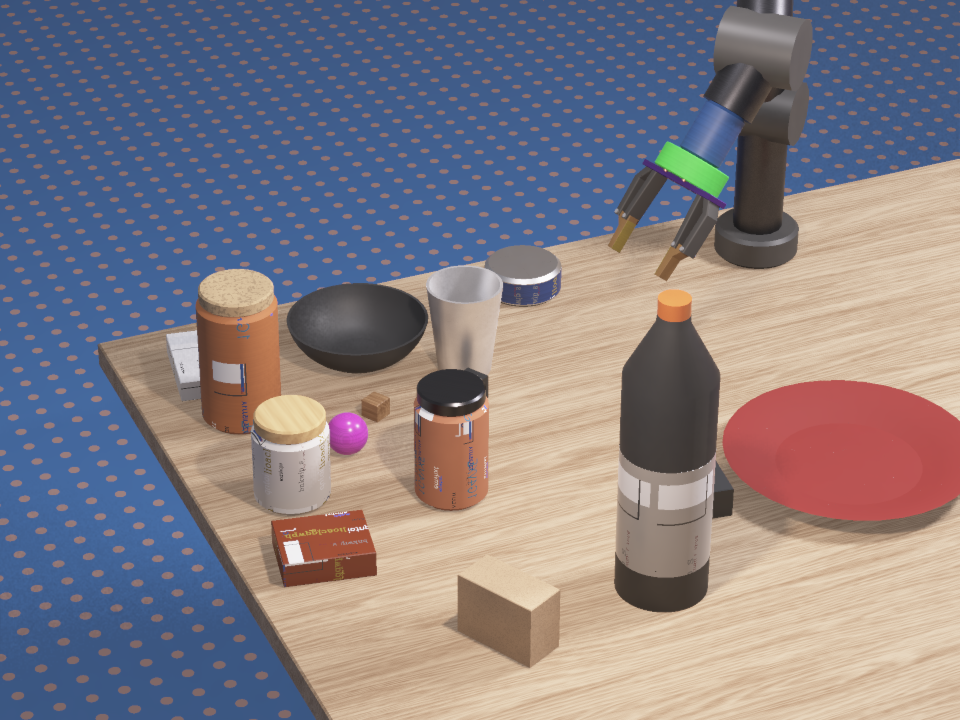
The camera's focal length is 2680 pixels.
- distance camera to the jar seen at 291,455 (feet): 8.4
- distance camera to the plate seen at 846,450 (feet): 8.9
- pixel 209,565 vs the cup seen at 464,316 closest: cup seen at 464,316
- farther object (pixel 319,198 | pixel 387,306): pixel 319,198
- line length the cup seen at 464,316 to the plate seen at 846,450 (feet): 1.4
